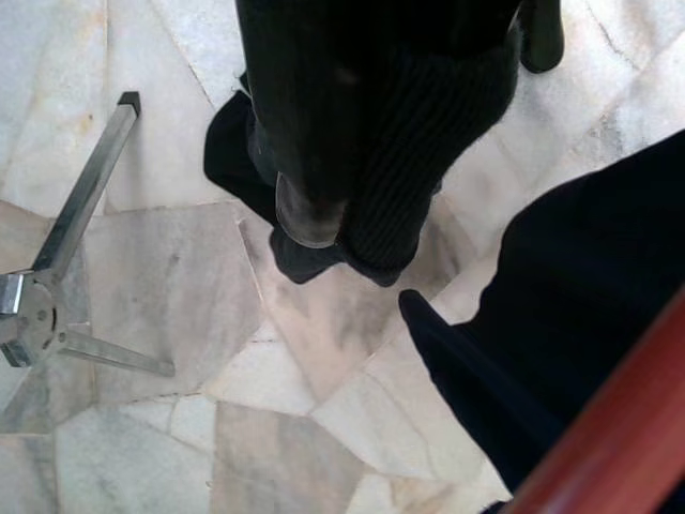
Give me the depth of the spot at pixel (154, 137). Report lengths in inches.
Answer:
23.2 inches or so.
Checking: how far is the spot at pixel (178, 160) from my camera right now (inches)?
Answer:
Approximately 23.6 inches.
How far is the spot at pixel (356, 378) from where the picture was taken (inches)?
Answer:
The camera is 26.9 inches from the spot at pixel (356, 378).
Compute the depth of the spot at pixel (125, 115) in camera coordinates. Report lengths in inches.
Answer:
Maybe 21.5 inches.
